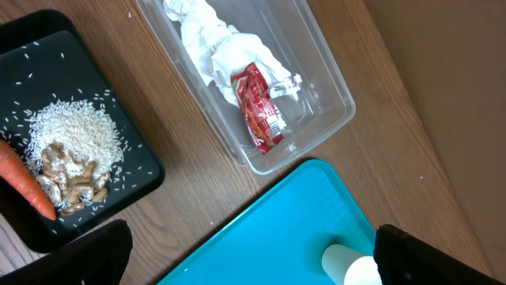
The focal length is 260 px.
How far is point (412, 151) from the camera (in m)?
0.541
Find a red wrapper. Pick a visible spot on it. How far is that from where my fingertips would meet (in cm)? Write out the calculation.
Where the fingertips would meet: pixel (251, 234), depth ≈ 9.5 cm
Red wrapper: pixel (266, 123), depth ≈ 39.7 cm
Forward = object depth − fingertip depth = 39.7 − 9.5 = 30.2 cm
Right of the fingertips ≈ 1.9 cm
Down from the fingertips ≈ -6.3 cm
Total distance = √(forward² + right² + down²) = √(30.2² + 1.9² + (-6.3)²) = 30.9 cm
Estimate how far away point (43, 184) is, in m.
0.344
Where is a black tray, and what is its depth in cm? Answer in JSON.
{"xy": [41, 36], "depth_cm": 34.9}
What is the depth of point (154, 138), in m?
0.393
